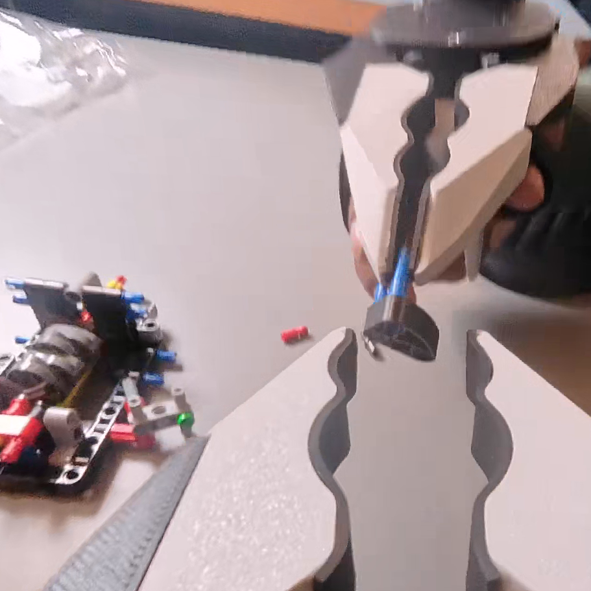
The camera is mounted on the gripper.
**The surface at 382,131: how much farther than the surface at 399,331?**
around 4.2 centimetres

**Based on this photo, what's the distance between the surface at 399,331 and the surface at 422,113?**
around 9.4 centimetres

**Depth estimate for the surface at 523,220, please.**
around 34.5 centimetres

**distance the surface at 540,551 and the blue pin at 398,277**
around 8.8 centimetres

**Work out how far the surface at 422,113 is from the camera's viewpoint.**
around 19.1 centimetres

**For this image, determine the depth of the blue pin at 398,277.**
around 14.1 centimetres

